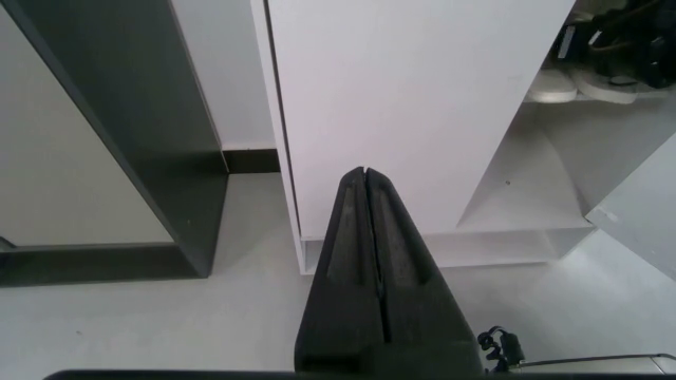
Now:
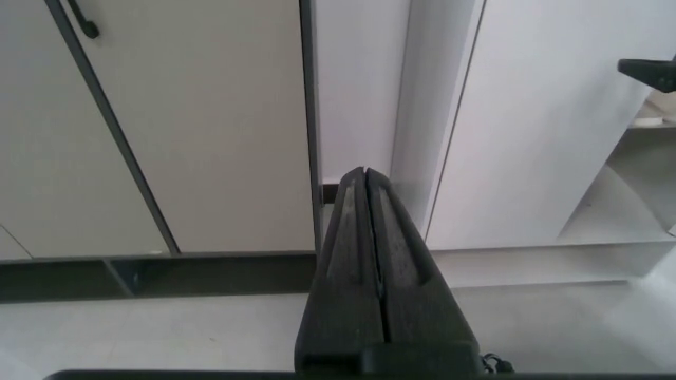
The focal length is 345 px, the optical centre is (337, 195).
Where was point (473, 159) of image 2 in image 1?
[326, 146]
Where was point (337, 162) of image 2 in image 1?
[232, 127]
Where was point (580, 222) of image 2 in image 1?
[492, 205]
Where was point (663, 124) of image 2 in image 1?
[579, 97]
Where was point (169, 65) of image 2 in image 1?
out of view
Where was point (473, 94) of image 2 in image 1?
[295, 66]
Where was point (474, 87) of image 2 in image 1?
[293, 56]
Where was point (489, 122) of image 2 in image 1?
[331, 102]
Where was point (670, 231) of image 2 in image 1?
[586, 216]
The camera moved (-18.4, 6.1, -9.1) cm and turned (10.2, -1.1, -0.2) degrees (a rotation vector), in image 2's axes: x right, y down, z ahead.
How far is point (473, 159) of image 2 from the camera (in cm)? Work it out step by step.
Same point in image 1: (326, 146)
Lens distortion: small
Corrected for the turn = (326, 146) rotated by (-10.2, 1.1, 0.2) degrees = (333, 208)
Shift in x = 333 - 473 = -140 px
Pixels from centre = 333 - 337 = -4 px
Depth = (focal length * move right - pixels from centre * move ahead) / shift = (345 * (-18.4) - (-4) * (-9.1)) / (-140) = (-6348 - 36.4) / (-140) = -6384.4 / (-140) = 45.6 cm
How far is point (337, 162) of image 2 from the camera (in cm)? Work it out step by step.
Same point in image 1: (232, 127)
Lens distortion: small
Corrected for the turn = (232, 127) rotated by (-10.2, 1.1, 0.2) degrees = (241, 189)
Shift in x = 241 - 337 = -96 px
Pixels from centre = 241 - 337 = -96 px
Depth = (focal length * move right - pixels from centre * move ahead) / shift = (345 * (-18.4) - (-96) * (-9.1)) / (-96) = (-6348 - 873.6) / (-96) = -7221.6 / (-96) = 75.2 cm
